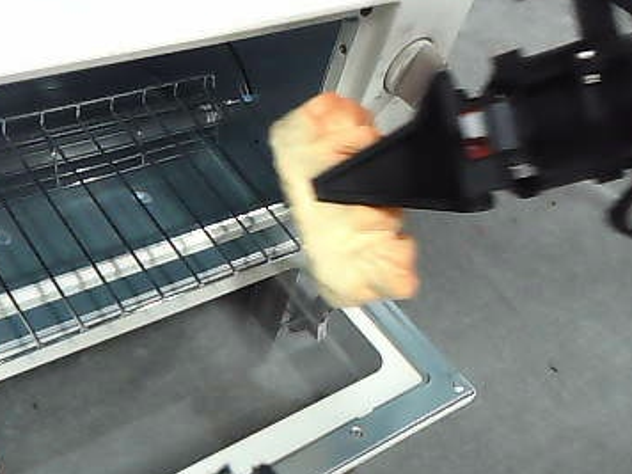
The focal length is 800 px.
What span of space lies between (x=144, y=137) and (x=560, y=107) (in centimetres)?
28.4

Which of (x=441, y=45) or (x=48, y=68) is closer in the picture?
(x=48, y=68)

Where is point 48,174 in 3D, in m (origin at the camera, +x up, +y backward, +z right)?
(0.038, -0.480, -0.161)

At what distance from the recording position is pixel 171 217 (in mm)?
486

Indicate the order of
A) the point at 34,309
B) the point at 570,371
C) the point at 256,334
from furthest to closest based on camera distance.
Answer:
the point at 570,371 → the point at 256,334 → the point at 34,309

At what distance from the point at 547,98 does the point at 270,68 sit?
246 millimetres

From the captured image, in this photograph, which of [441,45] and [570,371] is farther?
[570,371]

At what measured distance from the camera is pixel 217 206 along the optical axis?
1.659 ft

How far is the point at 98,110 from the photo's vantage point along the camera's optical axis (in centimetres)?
52.7

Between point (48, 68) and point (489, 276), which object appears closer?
point (48, 68)

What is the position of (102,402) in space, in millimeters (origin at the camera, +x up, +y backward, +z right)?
(-93, -443, -121)

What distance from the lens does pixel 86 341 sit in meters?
0.434

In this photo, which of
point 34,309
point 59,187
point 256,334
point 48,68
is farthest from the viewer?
point 256,334

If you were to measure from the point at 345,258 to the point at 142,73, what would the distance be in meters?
0.236

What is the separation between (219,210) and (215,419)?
131mm

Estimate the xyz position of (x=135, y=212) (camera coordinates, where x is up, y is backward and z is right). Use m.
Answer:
(0.015, -0.480, -0.108)

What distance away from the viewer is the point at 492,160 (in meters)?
0.345

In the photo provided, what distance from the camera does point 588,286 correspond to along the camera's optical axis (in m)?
0.636

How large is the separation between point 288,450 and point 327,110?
173 millimetres

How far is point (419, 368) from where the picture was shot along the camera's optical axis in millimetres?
480

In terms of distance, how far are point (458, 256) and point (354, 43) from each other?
0.766 feet

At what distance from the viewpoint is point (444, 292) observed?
1.928ft

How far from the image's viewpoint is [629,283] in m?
0.651
